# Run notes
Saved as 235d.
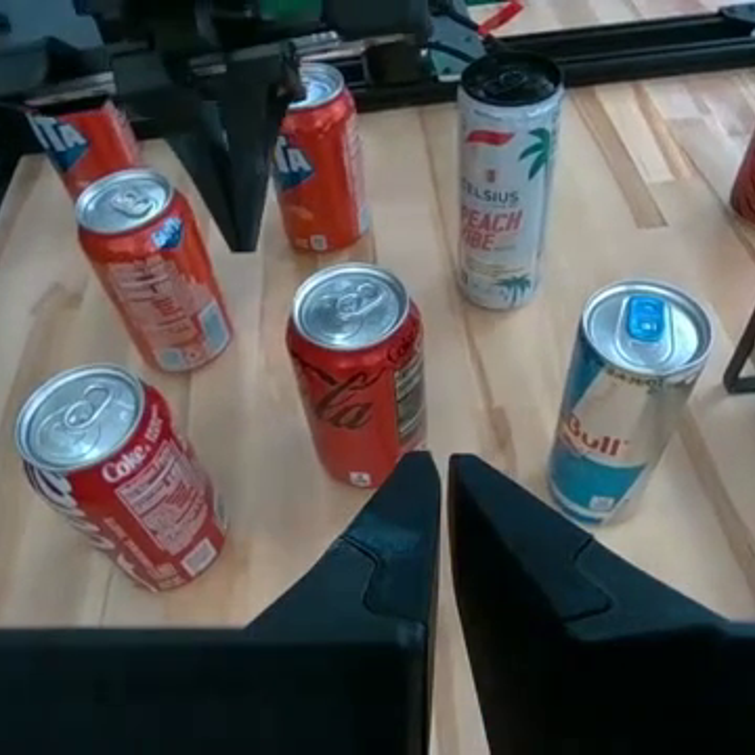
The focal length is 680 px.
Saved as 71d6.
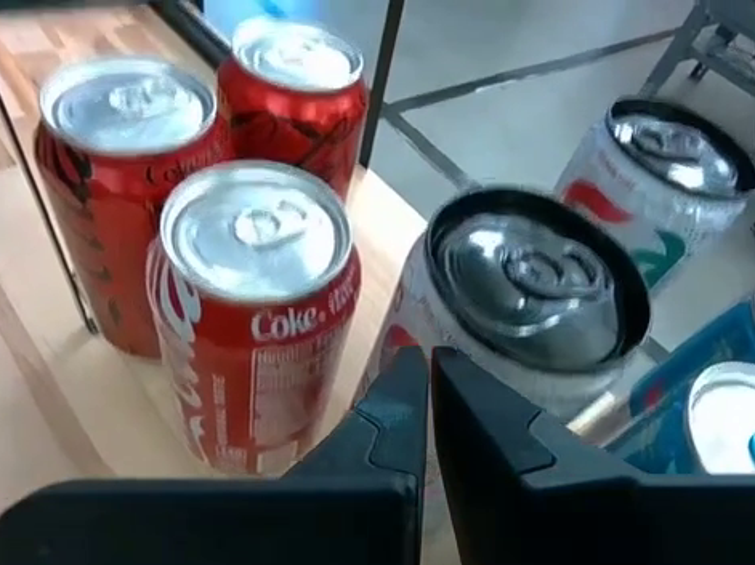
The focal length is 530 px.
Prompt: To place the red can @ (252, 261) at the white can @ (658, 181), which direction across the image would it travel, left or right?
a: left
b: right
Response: b

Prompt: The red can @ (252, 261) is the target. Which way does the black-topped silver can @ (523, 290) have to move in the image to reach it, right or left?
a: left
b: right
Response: a

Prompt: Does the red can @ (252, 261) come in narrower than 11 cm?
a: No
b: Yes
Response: b

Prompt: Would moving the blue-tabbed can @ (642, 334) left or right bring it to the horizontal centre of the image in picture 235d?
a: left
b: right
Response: a

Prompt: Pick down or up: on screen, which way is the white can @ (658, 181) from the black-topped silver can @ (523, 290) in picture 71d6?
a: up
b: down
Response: a

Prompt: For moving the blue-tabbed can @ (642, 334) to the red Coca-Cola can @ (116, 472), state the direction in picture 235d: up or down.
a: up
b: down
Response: b

